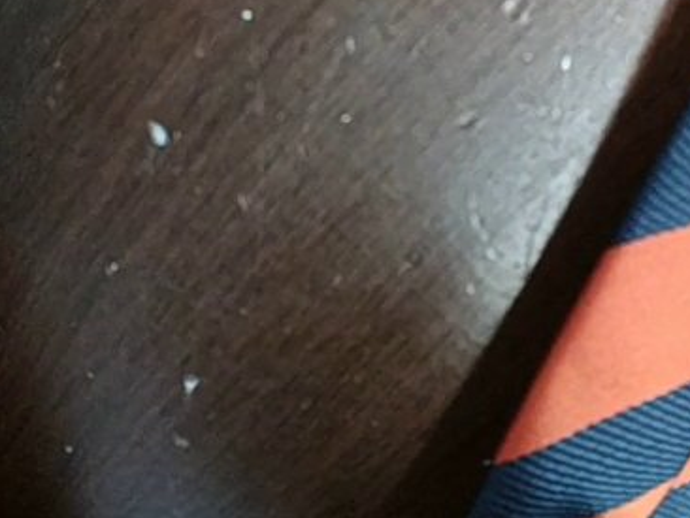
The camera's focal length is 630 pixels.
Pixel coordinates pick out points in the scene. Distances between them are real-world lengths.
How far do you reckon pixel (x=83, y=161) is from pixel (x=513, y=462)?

About 7.2 cm.

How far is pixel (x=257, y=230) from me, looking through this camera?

About 8.1 cm from the camera.

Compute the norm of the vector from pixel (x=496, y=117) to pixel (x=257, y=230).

I'd say 3.4 cm.

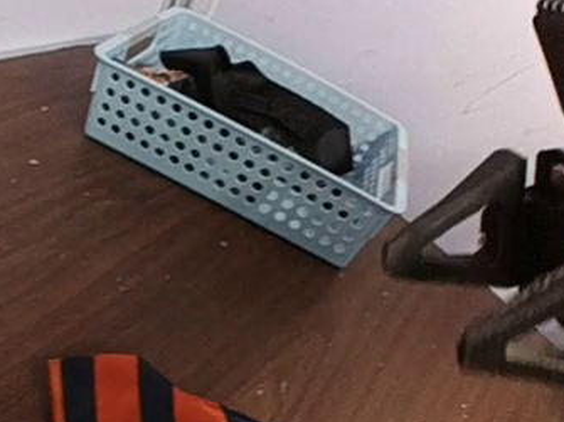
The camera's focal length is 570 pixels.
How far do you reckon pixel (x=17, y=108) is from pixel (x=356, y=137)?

About 36.7 cm.

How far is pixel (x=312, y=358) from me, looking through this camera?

About 40.7 cm from the camera.

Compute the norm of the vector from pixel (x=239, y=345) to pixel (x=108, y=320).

I'd say 9.4 cm.

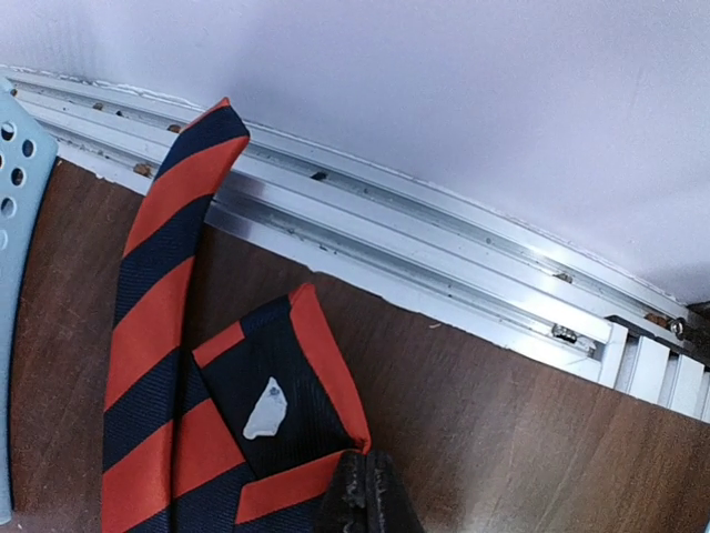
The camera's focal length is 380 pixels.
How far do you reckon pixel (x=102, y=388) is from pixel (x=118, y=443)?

About 2.7 cm.

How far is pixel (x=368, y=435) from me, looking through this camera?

About 10.4 cm from the camera.

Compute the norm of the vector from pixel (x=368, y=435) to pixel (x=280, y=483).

I'd say 3.1 cm.

